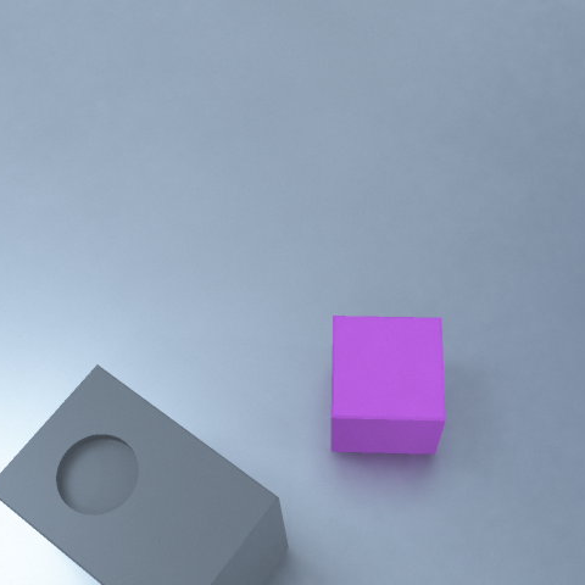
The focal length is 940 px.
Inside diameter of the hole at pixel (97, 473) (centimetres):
2.4
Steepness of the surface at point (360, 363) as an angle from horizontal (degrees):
0
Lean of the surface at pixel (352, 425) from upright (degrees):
0
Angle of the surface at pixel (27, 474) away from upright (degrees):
90
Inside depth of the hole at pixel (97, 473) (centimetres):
0.4
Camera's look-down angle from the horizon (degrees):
63
